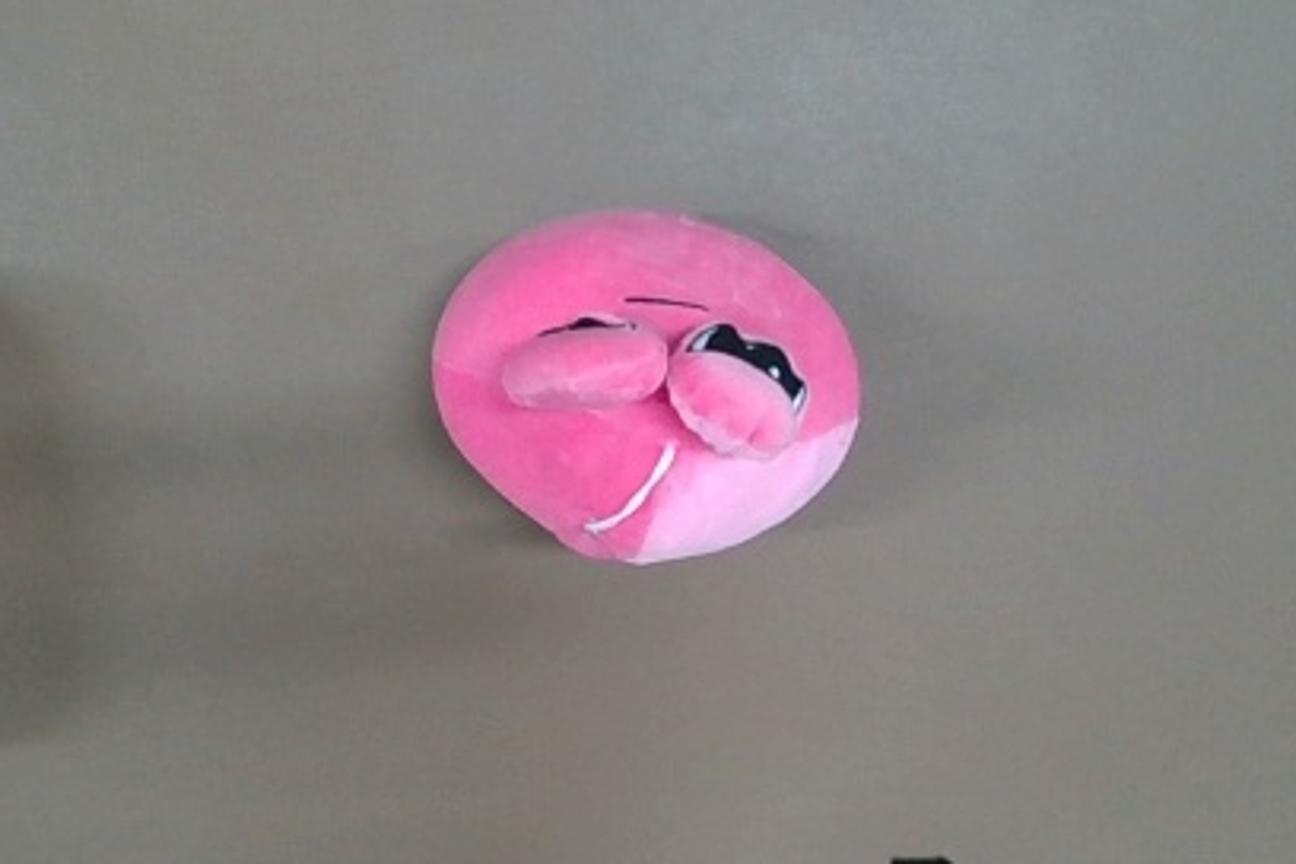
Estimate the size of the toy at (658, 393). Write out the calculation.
Real span: about 16.9 cm
Edges: (508, 243), (782, 517)
Span in pixels = sqrt((782 - 508)^2 + (517 - 243)^2) = 387 px
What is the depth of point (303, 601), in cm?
65.6
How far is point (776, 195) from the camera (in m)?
0.613
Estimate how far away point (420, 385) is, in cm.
63.5
